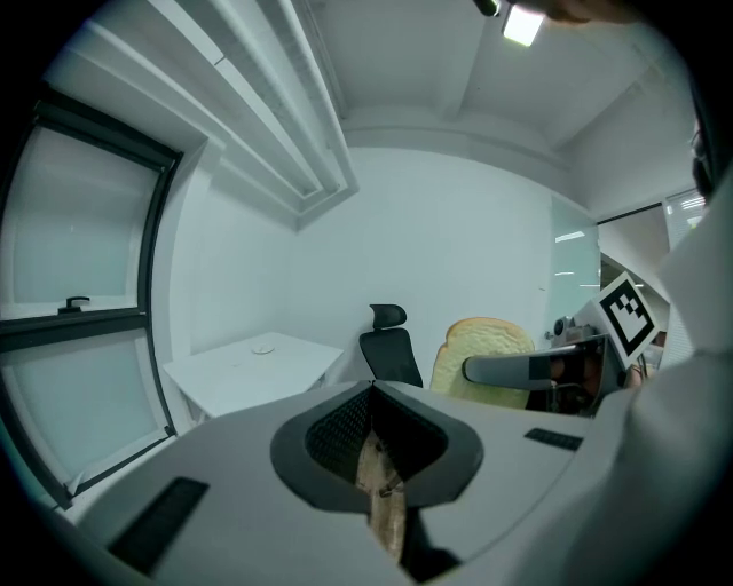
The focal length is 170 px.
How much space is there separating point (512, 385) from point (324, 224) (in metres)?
1.539

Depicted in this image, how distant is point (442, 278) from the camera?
1268mm

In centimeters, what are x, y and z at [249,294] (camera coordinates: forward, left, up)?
(101.4, 78.9, -0.6)

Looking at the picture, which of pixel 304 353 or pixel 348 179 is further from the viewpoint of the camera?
pixel 348 179

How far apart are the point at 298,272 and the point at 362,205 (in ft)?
2.623

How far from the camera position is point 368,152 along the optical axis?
4.355ft

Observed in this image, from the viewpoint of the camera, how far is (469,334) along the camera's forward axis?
150 millimetres

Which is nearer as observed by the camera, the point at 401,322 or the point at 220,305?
the point at 220,305

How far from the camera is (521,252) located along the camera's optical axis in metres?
1.151

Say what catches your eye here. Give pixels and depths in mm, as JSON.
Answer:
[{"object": "bread", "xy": [487, 345], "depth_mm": 140}]

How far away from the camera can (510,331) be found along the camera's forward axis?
0.445 ft

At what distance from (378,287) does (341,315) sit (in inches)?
14.80

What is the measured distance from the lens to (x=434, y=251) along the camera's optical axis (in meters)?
1.271

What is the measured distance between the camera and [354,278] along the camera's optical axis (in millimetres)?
1375

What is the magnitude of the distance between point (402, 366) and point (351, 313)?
0.575m

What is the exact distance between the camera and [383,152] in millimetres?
1306

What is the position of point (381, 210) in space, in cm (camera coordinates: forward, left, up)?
(132.5, -11.2, 68.5)
